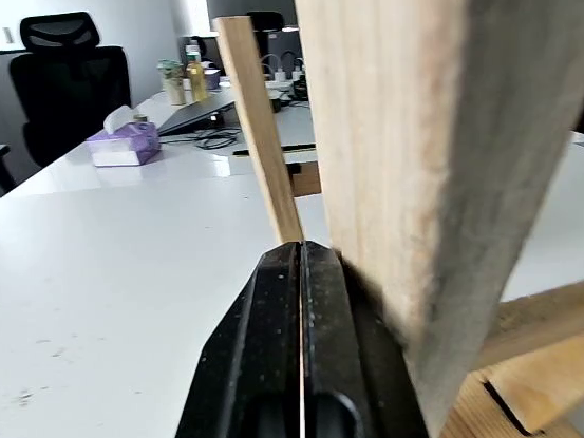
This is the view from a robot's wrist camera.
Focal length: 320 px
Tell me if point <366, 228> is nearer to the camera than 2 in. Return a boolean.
False
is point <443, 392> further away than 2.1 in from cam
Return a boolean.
True
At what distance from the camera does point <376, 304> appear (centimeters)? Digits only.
7.2
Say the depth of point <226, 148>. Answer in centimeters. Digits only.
73.9
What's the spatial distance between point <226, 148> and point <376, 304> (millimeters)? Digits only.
712
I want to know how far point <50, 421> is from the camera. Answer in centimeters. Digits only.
21.3
